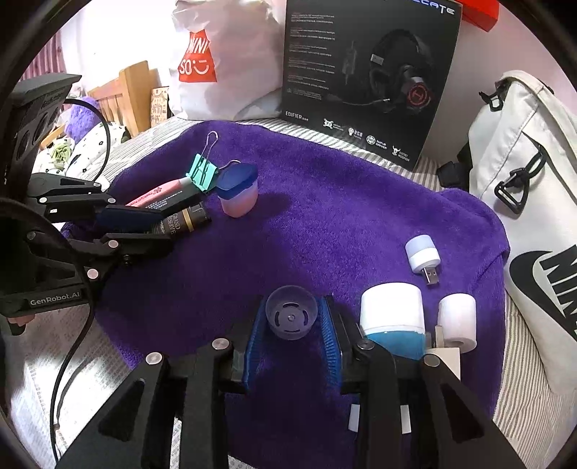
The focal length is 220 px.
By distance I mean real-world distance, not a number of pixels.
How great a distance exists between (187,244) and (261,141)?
12.3cm

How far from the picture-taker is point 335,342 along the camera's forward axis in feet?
0.258

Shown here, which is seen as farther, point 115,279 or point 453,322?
point 115,279

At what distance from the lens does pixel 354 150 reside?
25.8cm

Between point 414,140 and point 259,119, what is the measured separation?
231 mm

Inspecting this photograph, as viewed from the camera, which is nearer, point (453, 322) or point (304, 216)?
point (453, 322)

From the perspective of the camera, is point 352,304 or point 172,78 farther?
point 172,78

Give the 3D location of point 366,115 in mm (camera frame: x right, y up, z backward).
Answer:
(90, 159, -229)

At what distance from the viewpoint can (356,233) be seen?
0.165 m

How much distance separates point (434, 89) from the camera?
155 millimetres

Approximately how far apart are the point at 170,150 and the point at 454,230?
0.281 m

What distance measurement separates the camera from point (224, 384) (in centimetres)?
6.1

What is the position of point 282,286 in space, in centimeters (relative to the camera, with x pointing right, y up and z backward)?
(-0.6, -2.4, -13.0)

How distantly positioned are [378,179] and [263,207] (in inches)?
3.87

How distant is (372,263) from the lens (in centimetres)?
14.9

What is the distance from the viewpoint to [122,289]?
125mm

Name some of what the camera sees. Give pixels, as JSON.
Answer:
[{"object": "clear cap", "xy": [291, 316]}]

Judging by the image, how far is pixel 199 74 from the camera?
215 millimetres
